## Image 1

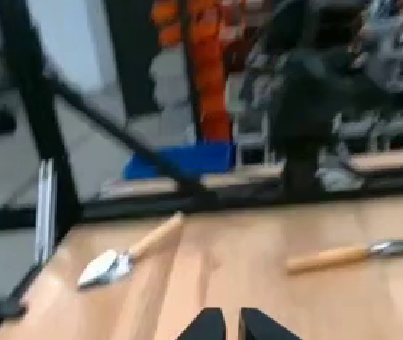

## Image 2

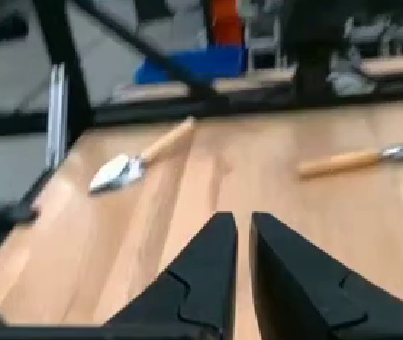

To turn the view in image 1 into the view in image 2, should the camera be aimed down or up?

down

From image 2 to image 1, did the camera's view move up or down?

up

